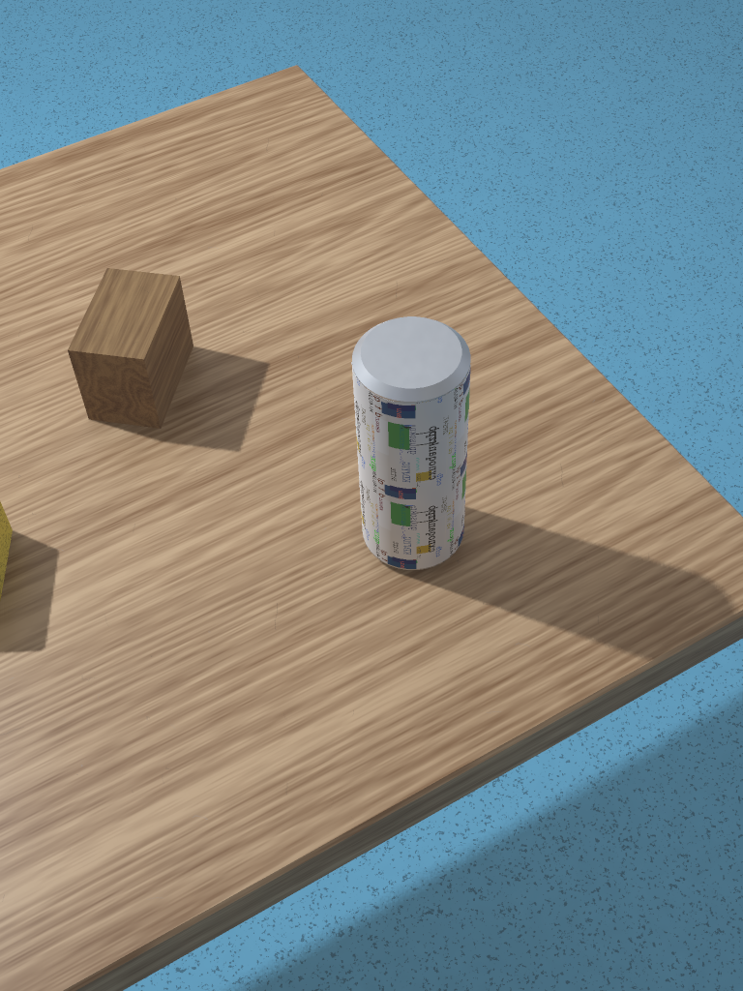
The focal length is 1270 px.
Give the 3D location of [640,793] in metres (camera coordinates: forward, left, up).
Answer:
(1.369, -0.291, -0.322)

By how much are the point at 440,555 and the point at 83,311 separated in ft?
0.959

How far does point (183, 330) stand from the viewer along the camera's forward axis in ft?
2.412

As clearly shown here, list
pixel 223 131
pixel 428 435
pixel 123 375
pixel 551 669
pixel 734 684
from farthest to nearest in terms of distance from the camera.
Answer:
pixel 734 684 → pixel 223 131 → pixel 123 375 → pixel 551 669 → pixel 428 435

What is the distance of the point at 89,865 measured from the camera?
557 mm

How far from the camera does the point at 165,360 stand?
0.711 meters

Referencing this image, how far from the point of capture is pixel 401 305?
775 millimetres

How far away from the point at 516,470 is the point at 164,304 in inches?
8.45

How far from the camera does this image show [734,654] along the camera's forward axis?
1.473 metres

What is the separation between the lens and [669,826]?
134.4 centimetres

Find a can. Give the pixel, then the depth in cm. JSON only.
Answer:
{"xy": [412, 439], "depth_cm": 56.7}

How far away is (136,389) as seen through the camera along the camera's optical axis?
2.282ft

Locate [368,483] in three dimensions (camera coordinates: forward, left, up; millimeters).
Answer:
(609, 2, 6)

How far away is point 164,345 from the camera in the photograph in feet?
2.316

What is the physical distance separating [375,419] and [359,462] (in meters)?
0.049

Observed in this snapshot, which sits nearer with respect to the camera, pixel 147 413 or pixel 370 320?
pixel 147 413

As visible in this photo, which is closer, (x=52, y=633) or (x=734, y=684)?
(x=52, y=633)

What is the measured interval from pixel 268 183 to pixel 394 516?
336mm
